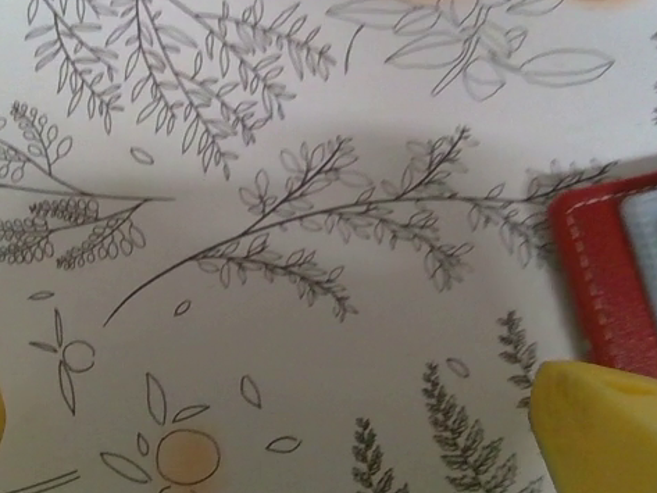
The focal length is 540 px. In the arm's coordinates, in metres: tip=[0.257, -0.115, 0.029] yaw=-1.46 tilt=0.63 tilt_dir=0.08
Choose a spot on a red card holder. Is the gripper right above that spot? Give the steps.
Red card holder: pixel (596, 256)
Where the gripper would land: (265, 373)
Offset right in the picture ≈ 0.068 m
Offset up in the picture ≈ 0.022 m
Picture right, in the arm's axes = (cos(yaw), sin(yaw)) = (cos(-1.46), sin(-1.46)) = (0.111, -0.994)
Picture up, in the arm's axes = (-sin(yaw), cos(yaw)) = (0.994, 0.111)
Move = offset right × picture right + offset up × picture up = 0.068 × (0.111, -0.994) + 0.022 × (0.994, 0.111) = (0.029, -0.065) m
New position = tip + move = (0.257, -0.115) + (0.029, -0.065) = (0.286, -0.180) m
Length of the move = √(0.029² + (-0.065)²) = 0.071 m
Lined up (within 0.02 m)? 0.071 ≥ 0.02, so no
